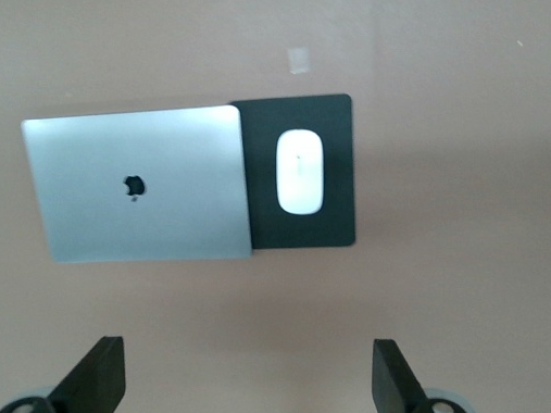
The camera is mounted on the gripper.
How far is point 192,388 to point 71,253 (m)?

0.284 metres

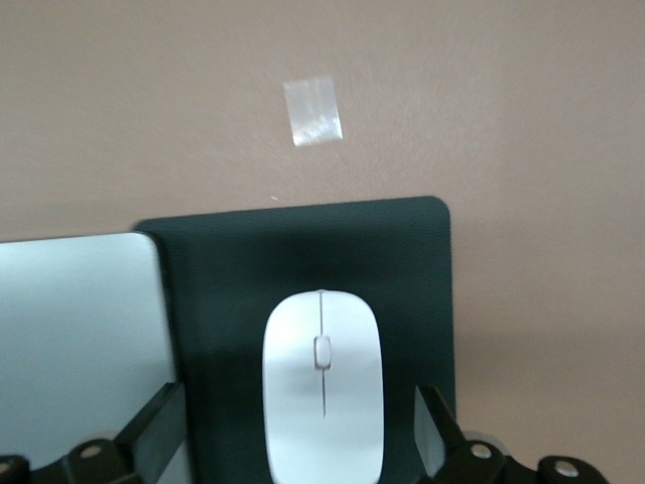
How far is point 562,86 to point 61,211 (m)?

0.249 metres

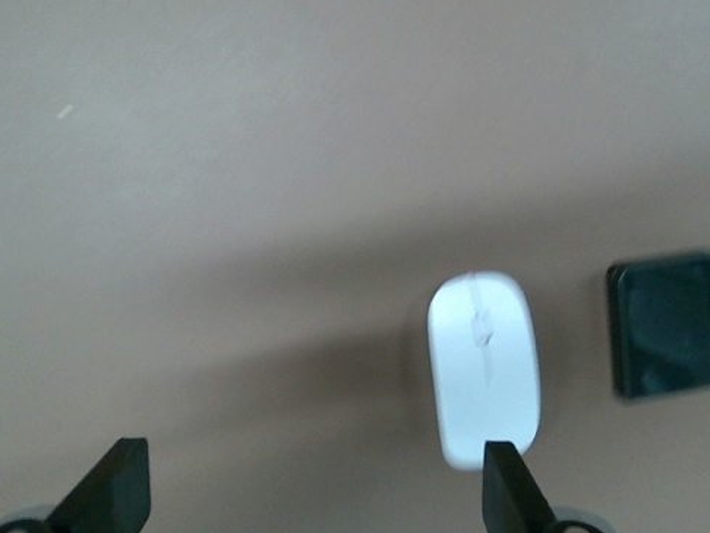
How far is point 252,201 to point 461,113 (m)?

0.127 metres

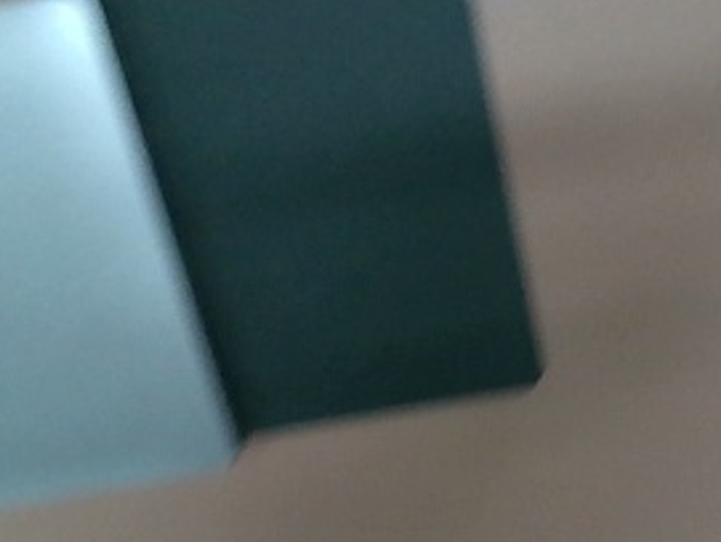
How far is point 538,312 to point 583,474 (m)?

0.084 metres

